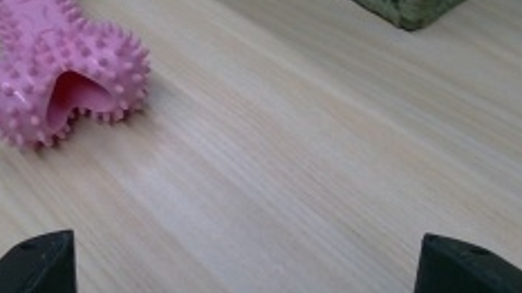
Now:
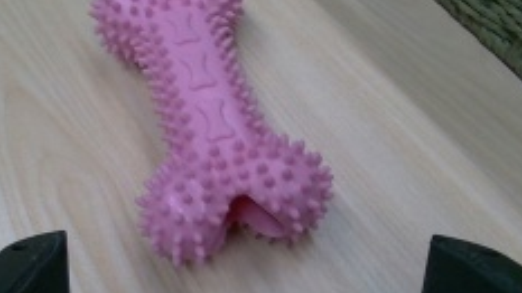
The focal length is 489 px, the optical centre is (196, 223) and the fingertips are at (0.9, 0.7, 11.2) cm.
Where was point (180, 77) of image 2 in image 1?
out of view
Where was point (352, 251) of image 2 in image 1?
[186, 120]
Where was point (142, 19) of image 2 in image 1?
out of view
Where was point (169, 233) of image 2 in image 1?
[2, 107]
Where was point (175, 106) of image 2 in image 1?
[7, 18]
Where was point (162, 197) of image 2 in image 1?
out of view
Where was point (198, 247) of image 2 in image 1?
[32, 116]
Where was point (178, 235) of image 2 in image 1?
[10, 106]
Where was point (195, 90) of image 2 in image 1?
[21, 3]
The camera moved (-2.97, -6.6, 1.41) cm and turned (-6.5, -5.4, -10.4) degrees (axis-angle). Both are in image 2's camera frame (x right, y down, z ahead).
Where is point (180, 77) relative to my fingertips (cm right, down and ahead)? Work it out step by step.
Match in image 1: out of view, so can't triangulate
Depth ≈ 15.9 cm
Right of the camera = (x - centre x) * depth / focal length = (180 - 196) * 15.9 / 489 = -0.5 cm
Down from the camera = (y - centre y) * depth / focal length = (77 - 223) * 15.9 / 489 = -4.7 cm
From the fingertips = (right, down, depth) - fingertips = (-0.5, -4.7, 15.9) - (0.9, 0.7, 11.2) = (-1.4, -5.4, 4.7) cm
If I closed now, would that point be between the fingertips? no
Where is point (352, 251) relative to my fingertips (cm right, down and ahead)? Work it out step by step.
Match in image 1: (186, 120)
Lens distortion: small
Corrected for the turn = (186, 120) rotated by (6.5, 5.4, 10.4) degrees = (257, 64)
Shift in y = 64 - 251 = -187 px
Pixels from centre = 64 - 223 = -159 px
Depth = (focal length * move down - pixels from centre * move ahead) / shift = (489 * (-6.6) - (-159) * 1.41) / (-187) = (-3227.4 - (-224.19)) / (-187) = -3003.21 / (-187) = 16.1 cm
Right of the camera = (x - centre x) * depth / focal length = (352 - 196) * 16.1 / 489 = 5.1 cm
Down from the camera = (y - centre y) * depth / focal length = (251 - 223) * 16.1 / 489 = 0.9 cm
From the fingertips = (right, down, depth) - fingertips = (5.1, 0.9, 16.1) - (0.9, 0.7, 11.2) = (4.2, 0.2, 4.9) cm
If I closed now, would that point be between the fingertips? no
